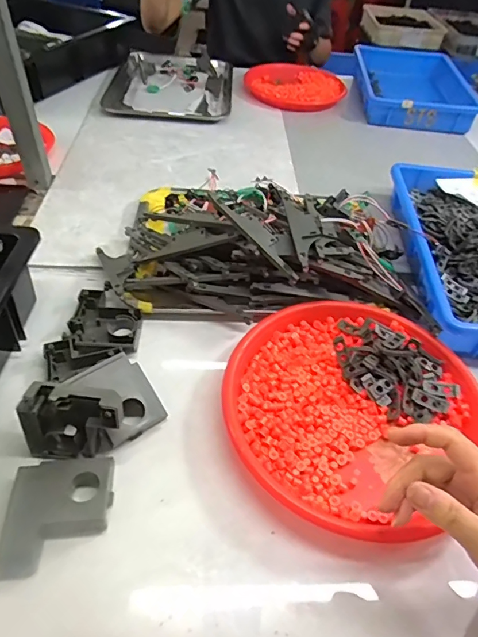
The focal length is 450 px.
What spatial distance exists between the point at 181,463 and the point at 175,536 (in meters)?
0.061

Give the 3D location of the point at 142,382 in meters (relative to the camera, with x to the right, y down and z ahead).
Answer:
(-0.093, 0.061, 0.447)

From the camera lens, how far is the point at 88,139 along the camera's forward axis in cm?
85.0

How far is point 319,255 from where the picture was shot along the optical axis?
0.509 metres

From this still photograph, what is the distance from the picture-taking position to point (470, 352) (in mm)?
510

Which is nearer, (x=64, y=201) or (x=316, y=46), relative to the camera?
(x=64, y=201)

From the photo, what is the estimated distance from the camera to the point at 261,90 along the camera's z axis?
103.4 cm

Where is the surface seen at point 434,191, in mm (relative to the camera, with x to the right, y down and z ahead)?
(325, -212, 731)

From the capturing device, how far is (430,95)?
3.832 ft

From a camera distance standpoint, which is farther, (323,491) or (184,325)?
(184,325)

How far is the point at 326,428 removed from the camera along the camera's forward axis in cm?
43.8

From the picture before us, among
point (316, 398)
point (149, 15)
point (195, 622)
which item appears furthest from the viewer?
point (149, 15)

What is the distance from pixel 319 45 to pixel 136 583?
1443 millimetres

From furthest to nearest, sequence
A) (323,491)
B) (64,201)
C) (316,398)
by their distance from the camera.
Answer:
(64,201), (316,398), (323,491)

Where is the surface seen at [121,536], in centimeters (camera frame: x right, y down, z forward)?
(-9.3, 17.3, 37.4)

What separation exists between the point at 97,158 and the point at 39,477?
584mm

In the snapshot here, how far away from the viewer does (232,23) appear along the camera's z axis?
131.1 cm

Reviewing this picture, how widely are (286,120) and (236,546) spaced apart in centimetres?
85.4

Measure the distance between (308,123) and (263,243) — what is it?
0.575 metres

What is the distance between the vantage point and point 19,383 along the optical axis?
46.7 centimetres

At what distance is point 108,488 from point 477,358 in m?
0.420

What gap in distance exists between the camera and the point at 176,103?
0.975 m

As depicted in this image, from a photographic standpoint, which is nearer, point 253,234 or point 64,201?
point 253,234
